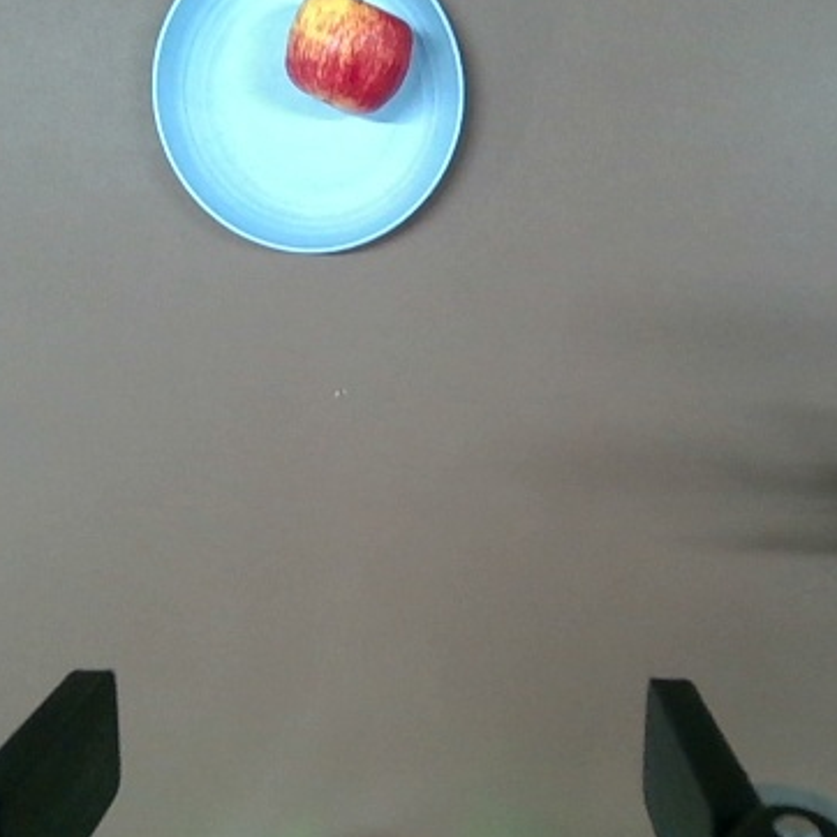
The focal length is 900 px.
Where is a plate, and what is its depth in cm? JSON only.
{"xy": [301, 174], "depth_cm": 59.5}
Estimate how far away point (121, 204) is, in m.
0.610
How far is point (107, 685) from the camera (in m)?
0.147
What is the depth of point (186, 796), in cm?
71.2
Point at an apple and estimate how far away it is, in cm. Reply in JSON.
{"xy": [347, 58], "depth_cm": 51.7}
